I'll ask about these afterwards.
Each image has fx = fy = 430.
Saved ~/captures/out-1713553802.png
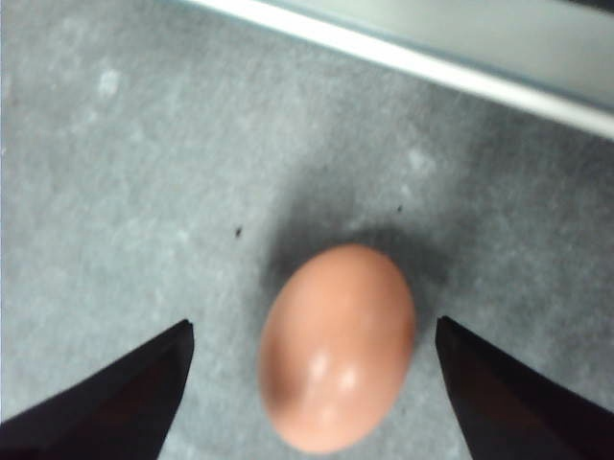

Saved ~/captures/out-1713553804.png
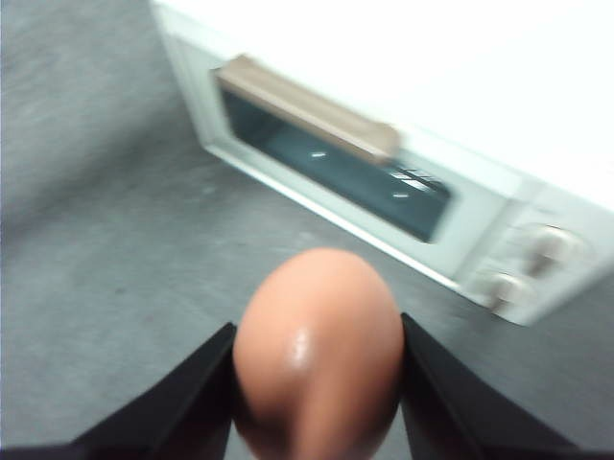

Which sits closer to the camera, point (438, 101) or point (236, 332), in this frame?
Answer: point (236, 332)
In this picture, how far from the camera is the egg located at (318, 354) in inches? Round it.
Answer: 4
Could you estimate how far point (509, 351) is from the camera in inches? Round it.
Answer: 15
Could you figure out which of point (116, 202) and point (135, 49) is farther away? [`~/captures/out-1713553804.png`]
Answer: point (135, 49)
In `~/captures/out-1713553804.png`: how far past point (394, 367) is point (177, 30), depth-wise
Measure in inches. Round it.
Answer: 9
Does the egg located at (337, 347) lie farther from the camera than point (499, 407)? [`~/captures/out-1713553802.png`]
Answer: yes
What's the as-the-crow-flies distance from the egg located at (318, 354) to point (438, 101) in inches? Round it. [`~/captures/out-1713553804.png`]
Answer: 9
